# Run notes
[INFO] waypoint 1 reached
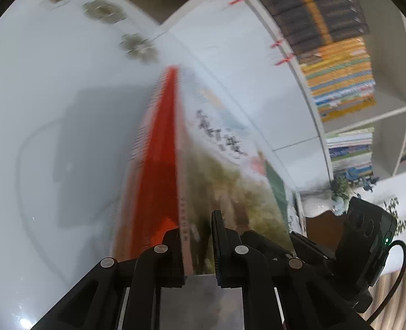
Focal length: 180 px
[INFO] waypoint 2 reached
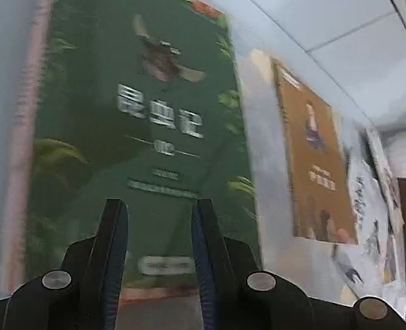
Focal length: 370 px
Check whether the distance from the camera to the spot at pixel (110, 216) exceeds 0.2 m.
nope

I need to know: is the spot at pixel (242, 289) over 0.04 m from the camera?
yep

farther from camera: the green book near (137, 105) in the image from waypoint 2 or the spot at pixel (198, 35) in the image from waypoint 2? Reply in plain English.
The spot at pixel (198, 35) in the image from waypoint 2 is further away.

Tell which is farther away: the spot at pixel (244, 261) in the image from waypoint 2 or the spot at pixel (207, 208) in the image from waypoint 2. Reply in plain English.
The more distant is the spot at pixel (207, 208) in the image from waypoint 2.

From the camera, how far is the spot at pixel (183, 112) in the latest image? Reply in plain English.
It's 0.231 m away.

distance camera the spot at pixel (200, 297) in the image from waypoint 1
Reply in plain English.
Approximately 0.164 m.

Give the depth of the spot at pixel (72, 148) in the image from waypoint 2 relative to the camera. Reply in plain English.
Roughly 0.160 m.

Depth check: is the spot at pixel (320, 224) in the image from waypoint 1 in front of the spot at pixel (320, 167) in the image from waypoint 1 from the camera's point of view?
nope

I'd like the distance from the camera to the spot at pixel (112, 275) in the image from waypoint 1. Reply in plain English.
About 0.056 m from the camera.

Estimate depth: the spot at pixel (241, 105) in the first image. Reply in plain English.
The depth is 0.428 m.

